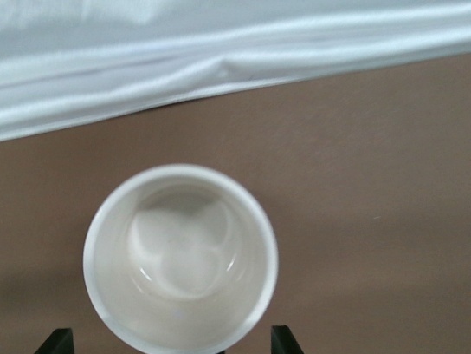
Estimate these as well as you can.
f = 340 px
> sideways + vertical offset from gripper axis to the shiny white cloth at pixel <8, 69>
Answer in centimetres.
left: 11.8 centimetres, then up: 14.8 centimetres
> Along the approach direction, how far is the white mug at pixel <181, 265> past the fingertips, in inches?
3.1 inches
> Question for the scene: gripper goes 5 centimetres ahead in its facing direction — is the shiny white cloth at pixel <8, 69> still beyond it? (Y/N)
Y
